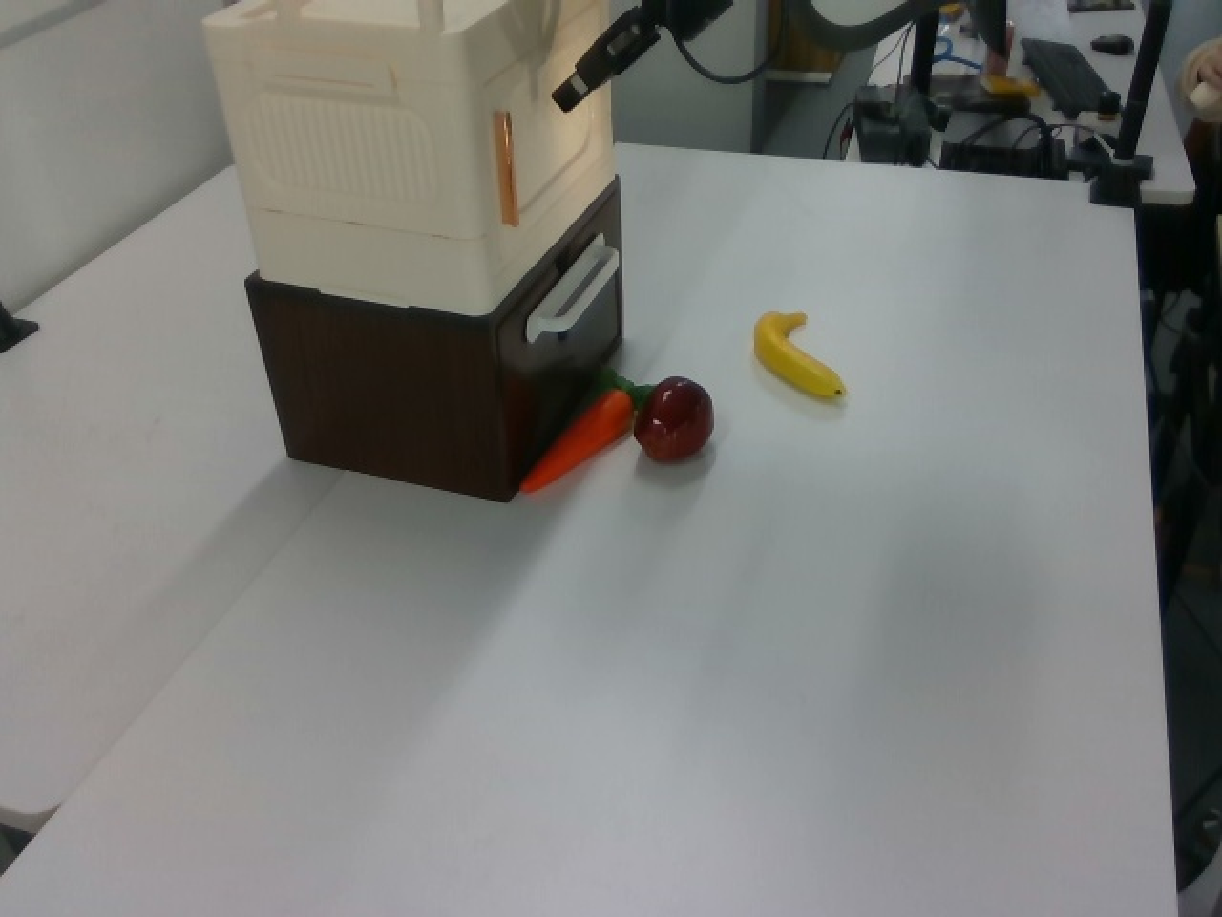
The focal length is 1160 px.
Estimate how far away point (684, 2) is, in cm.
95.7
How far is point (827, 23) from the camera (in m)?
0.842
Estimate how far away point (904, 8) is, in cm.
82.9
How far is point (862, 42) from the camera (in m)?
0.853
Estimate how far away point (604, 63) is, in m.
0.983
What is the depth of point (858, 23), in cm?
83.6
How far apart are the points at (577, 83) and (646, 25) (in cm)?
9.5
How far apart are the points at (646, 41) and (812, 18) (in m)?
0.195
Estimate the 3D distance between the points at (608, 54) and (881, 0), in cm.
24.3
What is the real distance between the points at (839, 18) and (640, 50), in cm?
22.0
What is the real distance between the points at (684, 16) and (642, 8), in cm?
3.6
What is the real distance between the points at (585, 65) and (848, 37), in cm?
25.8
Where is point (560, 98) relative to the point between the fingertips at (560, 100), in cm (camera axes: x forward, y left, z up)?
-1.5, -0.1, -0.3
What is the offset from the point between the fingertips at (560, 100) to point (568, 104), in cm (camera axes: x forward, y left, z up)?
-1.5, -0.8, -0.8
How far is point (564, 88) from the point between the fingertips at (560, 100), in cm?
2.2
